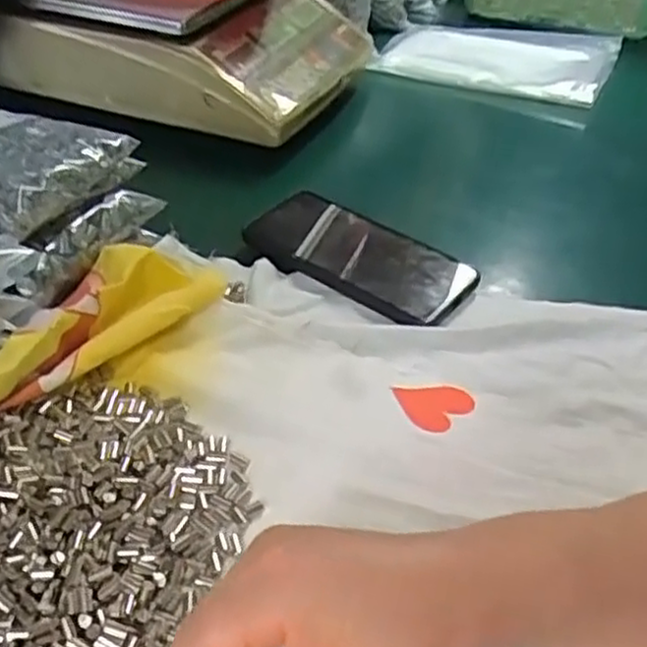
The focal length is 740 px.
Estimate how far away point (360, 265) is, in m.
0.524
